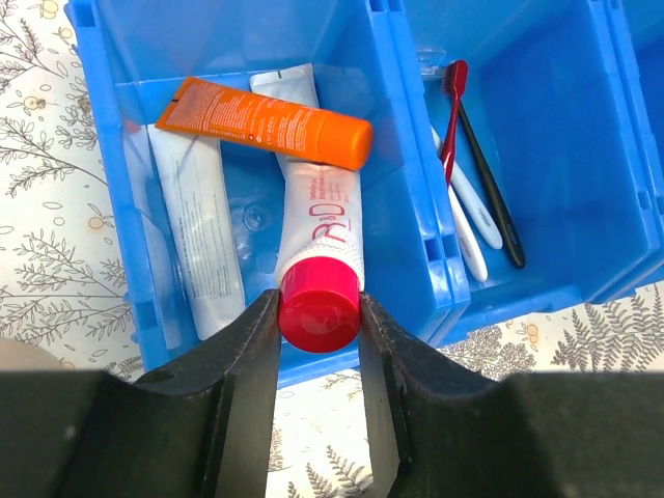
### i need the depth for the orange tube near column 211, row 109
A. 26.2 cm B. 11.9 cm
A

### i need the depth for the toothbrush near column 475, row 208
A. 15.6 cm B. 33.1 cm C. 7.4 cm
B

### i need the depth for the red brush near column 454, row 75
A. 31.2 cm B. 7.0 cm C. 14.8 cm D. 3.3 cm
A

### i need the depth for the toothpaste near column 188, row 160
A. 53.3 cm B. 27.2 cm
B

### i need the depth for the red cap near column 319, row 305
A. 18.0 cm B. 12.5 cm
B

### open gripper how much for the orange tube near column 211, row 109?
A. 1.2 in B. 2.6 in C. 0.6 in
A

